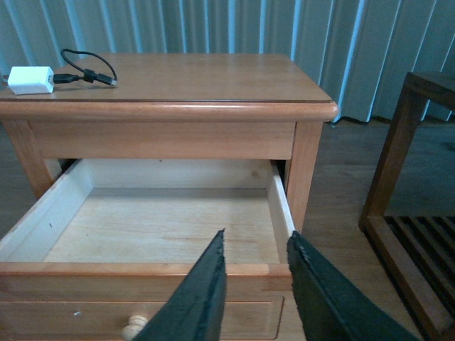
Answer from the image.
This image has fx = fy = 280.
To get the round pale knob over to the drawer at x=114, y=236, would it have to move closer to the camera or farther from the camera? Farther.
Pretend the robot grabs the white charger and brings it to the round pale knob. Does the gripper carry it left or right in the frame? Right.
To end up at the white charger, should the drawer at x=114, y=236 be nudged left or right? Left.
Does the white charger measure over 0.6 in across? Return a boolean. True
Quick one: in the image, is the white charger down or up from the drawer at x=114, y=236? Up.
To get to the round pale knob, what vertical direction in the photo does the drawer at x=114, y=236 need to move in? Down.
